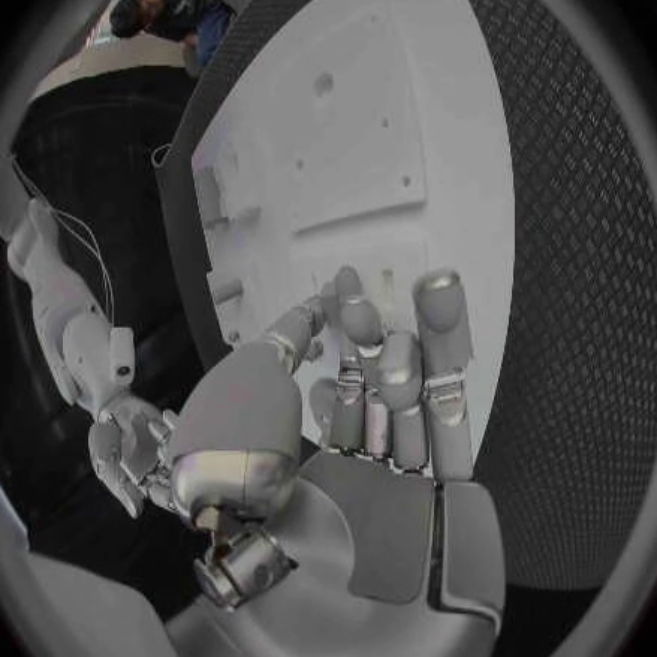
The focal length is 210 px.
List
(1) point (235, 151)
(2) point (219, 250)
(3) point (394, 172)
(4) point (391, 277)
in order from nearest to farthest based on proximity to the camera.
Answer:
(3) point (394, 172)
(4) point (391, 277)
(1) point (235, 151)
(2) point (219, 250)

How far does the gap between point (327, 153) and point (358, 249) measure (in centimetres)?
5.8

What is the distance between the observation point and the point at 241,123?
0.529 ft

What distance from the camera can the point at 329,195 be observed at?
13.0 cm

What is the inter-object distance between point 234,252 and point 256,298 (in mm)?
67

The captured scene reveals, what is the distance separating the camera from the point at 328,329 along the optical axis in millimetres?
184

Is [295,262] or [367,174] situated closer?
[367,174]

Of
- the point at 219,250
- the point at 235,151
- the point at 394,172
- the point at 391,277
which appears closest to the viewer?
the point at 394,172

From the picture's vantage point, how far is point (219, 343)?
16.82 inches

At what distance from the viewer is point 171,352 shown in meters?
0.705

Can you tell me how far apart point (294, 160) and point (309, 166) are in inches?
0.69

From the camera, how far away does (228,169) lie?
180mm

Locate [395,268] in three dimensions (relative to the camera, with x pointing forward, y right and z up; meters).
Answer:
(0.121, 0.042, 0.030)

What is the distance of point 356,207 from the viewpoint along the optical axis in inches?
4.79

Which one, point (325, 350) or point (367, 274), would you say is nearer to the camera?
point (367, 274)

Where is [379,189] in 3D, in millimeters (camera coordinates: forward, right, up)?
(109, 30, 67)

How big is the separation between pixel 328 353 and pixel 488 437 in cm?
15.3

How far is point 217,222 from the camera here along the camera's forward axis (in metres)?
0.224

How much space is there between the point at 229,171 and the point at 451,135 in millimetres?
204

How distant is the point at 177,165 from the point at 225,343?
33.6 centimetres

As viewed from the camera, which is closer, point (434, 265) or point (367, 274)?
point (434, 265)

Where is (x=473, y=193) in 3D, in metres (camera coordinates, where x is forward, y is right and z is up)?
(0.084, 0.077, 0.058)

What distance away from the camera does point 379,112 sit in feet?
0.300
